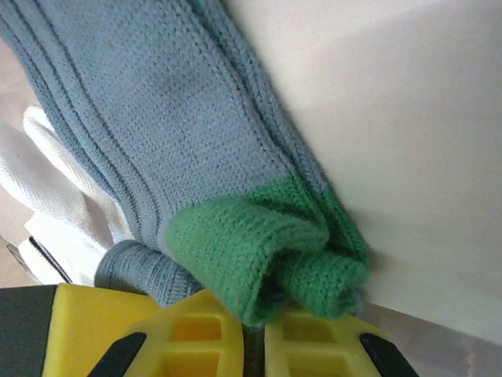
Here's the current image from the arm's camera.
The white sock at x=55, y=196 lies, in relation to the grey sock at x=157, y=102, on the left side of it in the image.
Vertical direction in the photo, the grey sock at x=157, y=102 to the white sock at x=55, y=196: down.
Pushing the white sock at x=55, y=196 to the grey sock at x=157, y=102 moves it, in depth from the camera, closer
